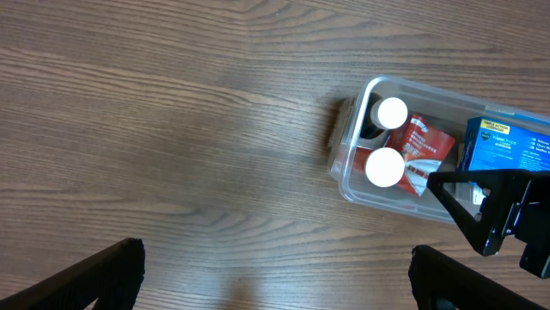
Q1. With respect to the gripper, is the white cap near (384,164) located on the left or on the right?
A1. Right.

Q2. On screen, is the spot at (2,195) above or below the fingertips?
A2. Above.

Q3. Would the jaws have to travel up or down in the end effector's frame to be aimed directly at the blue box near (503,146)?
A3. Down.

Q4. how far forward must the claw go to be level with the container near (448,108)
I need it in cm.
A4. 25.0 centimeters.

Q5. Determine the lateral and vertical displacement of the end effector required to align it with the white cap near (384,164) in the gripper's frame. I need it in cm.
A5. Right: 9.4 centimeters, down: 4.1 centimeters.

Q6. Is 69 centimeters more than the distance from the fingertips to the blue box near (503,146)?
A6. Yes.

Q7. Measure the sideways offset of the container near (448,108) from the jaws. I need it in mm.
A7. Right: 204 millimeters.

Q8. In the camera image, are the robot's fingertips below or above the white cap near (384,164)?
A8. Below.

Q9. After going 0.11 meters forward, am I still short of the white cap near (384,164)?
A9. Yes.

